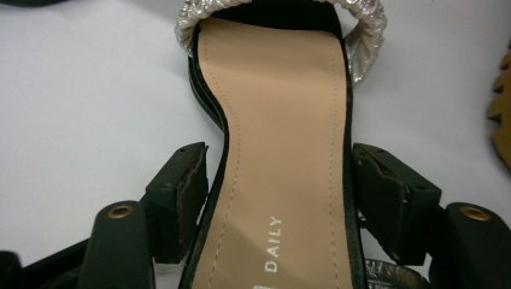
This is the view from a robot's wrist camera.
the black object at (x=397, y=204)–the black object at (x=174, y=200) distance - 7 cm
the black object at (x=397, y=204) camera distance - 8 cm
